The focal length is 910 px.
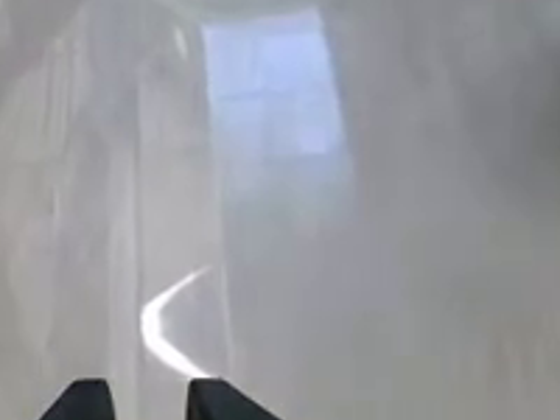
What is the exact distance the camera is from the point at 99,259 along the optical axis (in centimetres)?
29.1

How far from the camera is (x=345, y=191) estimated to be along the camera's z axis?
1.018 feet

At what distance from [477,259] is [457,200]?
25 mm

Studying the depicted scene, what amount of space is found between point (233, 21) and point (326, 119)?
0.238ft

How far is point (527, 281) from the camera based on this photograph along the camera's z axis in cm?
28.2

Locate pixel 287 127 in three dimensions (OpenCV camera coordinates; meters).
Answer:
(0.001, -0.029, 0.333)

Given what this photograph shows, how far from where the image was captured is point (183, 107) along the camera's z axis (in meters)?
0.344

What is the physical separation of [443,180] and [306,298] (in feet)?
0.213

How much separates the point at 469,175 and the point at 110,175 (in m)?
0.118

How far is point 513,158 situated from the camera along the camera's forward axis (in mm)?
318

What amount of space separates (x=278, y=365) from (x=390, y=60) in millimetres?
143

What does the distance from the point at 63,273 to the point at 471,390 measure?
0.126 m

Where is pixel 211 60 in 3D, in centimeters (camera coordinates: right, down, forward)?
(-2.8, -5.8, 36.4)

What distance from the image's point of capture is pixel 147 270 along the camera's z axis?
11.34 inches

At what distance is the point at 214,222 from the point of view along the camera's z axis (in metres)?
0.301

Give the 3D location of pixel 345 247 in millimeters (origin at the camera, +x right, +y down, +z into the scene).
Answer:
(19, 12, 293)

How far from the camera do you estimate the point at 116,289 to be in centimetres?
28.2

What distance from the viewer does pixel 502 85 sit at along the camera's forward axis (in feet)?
1.130
